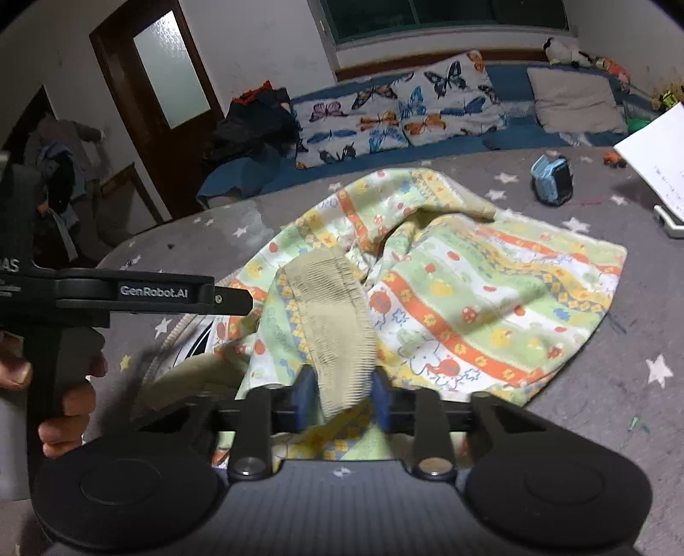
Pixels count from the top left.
**What's the distance from my viewpoint to the spot at pixel (462, 412)?**
0.09m

**I'm wondering how far the spot at pixel (400, 54) is from the spot at pixel (133, 109).**
2.10m

**How much distance separates the camera from the spot at pixel (161, 210)?**
2.40m

**Tell me the distance from the camera to the spot at pixel (372, 41).**
1.77m

**Out of the spot at pixel (400, 54) and the spot at pixel (482, 418), which one is the farther away?**
the spot at pixel (400, 54)

**Estimate how far the spot at pixel (372, 41) lies from the spot at pixel (185, 142) in the physical scene.**
1.61m

**Work out how far the spot at pixel (133, 109) is from the camera's viewpoint.**
1.79m

**Can you tell how far the spot at pixel (185, 142) is from the camera?**
2.03m

